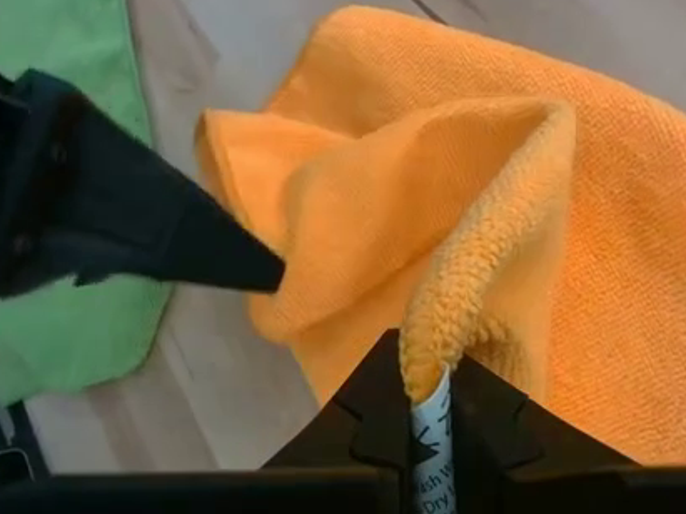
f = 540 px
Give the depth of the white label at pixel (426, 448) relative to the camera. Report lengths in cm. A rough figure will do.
About 8cm
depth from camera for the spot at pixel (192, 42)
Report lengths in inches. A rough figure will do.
About 12in
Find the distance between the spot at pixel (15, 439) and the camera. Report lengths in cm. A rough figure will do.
About 37cm
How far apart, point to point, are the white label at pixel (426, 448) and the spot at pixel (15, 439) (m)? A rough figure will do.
About 0.38m
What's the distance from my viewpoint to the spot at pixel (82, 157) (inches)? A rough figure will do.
About 6in
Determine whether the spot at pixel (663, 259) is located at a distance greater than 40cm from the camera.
No
